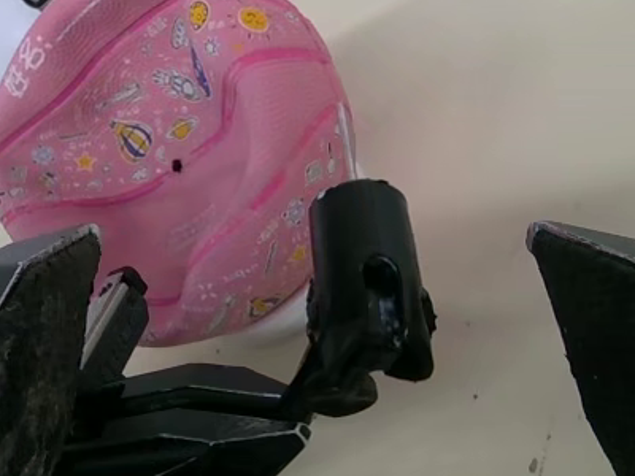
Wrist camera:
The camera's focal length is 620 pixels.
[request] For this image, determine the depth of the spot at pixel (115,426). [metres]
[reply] 0.148 m
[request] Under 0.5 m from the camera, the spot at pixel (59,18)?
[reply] Yes
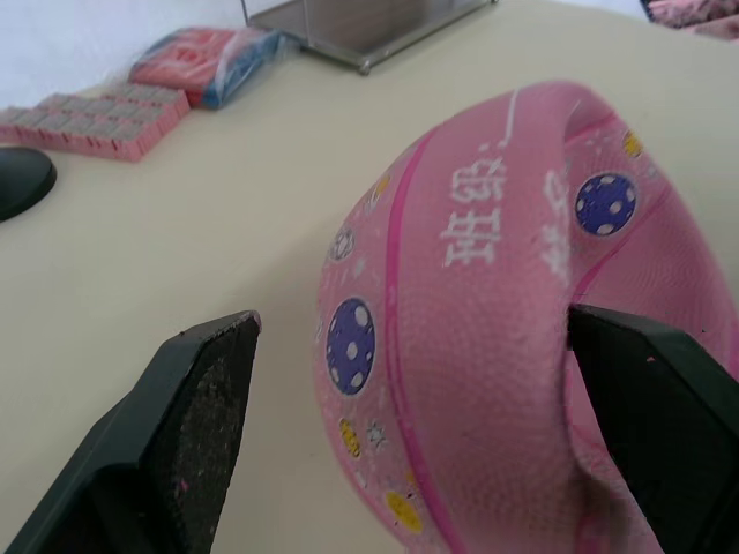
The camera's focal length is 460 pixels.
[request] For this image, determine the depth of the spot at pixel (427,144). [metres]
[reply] 0.112 m
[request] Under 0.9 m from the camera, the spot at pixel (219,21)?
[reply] Yes
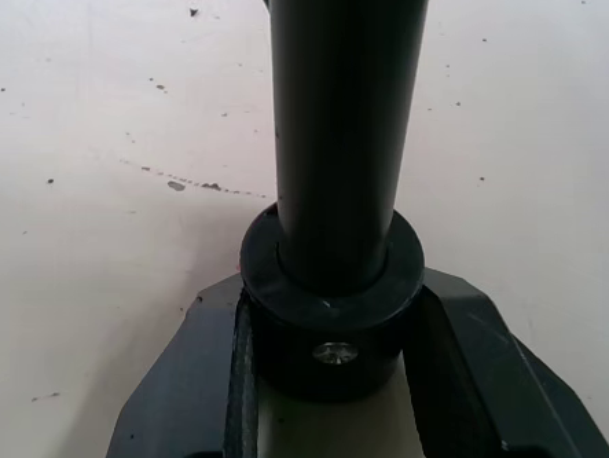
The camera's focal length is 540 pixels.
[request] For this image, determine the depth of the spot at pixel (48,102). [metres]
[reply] 0.138 m
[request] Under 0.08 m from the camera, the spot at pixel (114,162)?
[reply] No
